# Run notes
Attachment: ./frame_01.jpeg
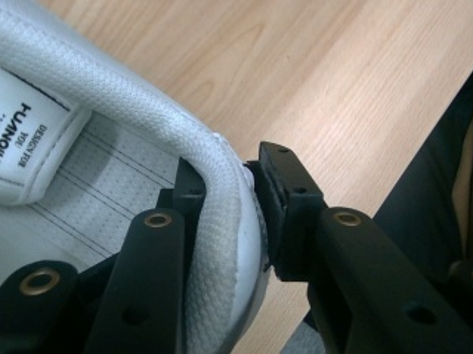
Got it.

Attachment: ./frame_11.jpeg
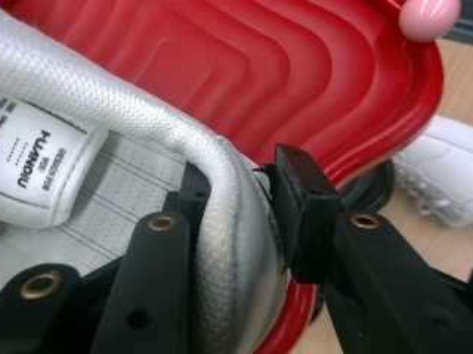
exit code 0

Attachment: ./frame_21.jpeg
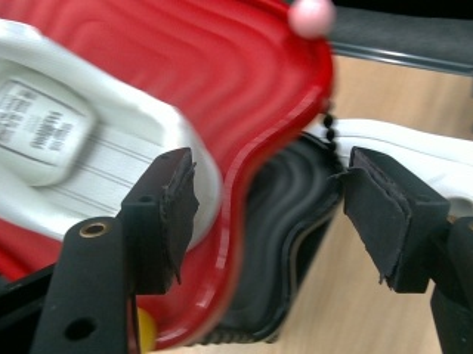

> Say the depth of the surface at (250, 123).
Depth: 24.2 cm.
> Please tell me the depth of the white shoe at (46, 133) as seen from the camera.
About 17.3 cm from the camera.
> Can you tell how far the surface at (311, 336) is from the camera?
It's about 44.9 cm away.
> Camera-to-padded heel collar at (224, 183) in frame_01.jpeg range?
8.9 cm or so.
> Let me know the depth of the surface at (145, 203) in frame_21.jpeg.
About 7.7 cm from the camera.
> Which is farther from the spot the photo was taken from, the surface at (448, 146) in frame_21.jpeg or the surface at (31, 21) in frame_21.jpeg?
My answer is the surface at (448, 146) in frame_21.jpeg.
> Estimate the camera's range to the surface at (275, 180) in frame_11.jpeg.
Maybe 10.7 cm.
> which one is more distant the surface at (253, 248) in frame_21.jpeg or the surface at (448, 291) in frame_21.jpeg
The surface at (253, 248) in frame_21.jpeg lies farther out.
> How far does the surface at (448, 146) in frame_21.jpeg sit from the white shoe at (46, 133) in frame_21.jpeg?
Somewhere around 44.4 cm.
